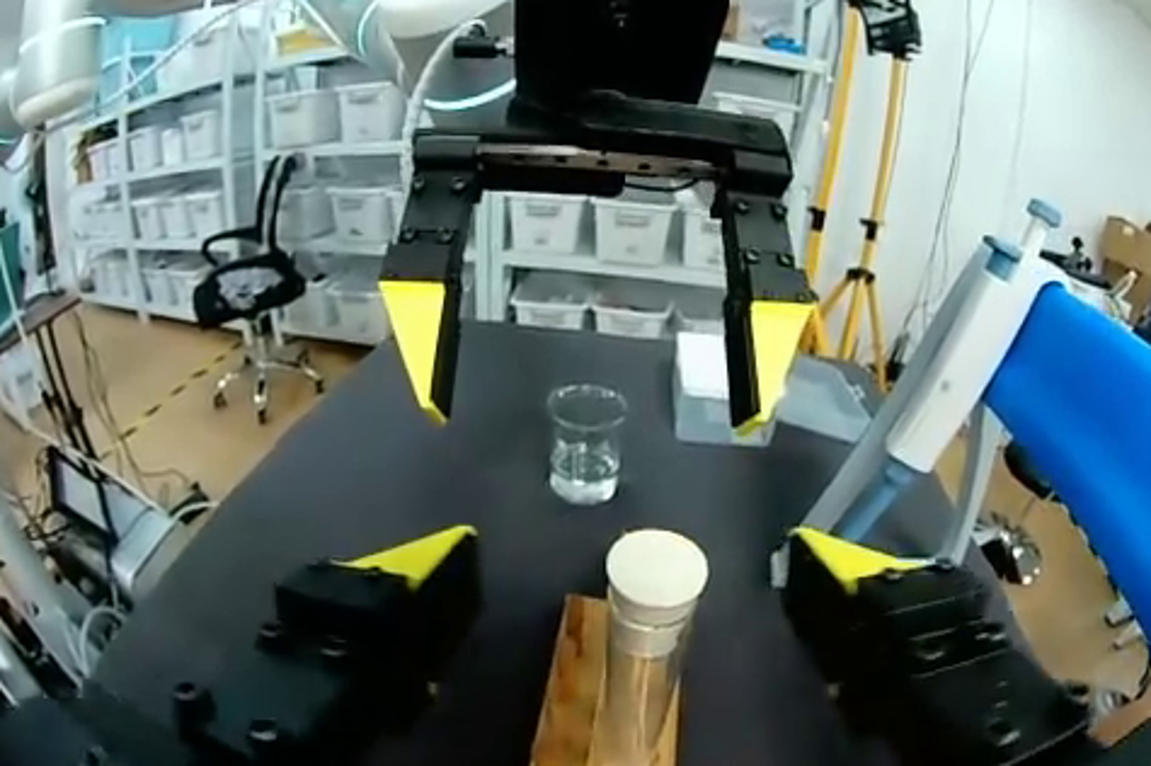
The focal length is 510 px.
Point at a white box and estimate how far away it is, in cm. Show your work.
Location: (546, 221)
Opposite edges: (513, 221), (581, 225)
Size in the image = sqrt((581 - 513)^2 + (225 - 221)^2) = 68 px
Actual size ≈ 25.3 cm
Distance = focal length * actual size / size in the image = 510 * 25.3 / 68 = 189.8 cm
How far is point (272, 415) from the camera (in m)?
1.619
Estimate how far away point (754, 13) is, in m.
1.843
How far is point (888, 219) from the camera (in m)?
2.175
